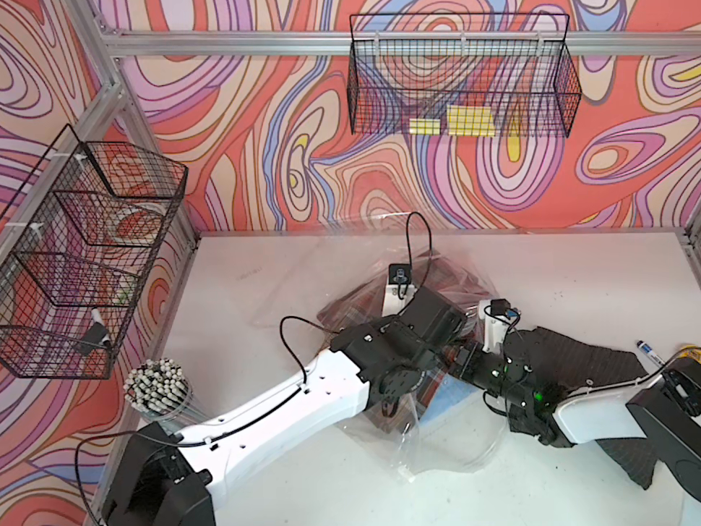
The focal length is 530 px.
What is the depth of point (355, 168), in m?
1.142
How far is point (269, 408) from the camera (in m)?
0.484
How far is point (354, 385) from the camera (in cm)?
53.0
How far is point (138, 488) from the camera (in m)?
0.438
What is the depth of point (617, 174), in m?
1.164
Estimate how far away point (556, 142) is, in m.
1.107
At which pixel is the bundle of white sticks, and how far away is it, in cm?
(153, 385), 77.3 cm
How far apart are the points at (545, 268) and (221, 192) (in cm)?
74.4
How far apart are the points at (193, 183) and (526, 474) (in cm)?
89.9
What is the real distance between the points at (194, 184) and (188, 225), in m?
0.109
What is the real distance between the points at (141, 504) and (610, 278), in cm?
97.1
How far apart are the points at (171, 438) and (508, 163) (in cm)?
88.8
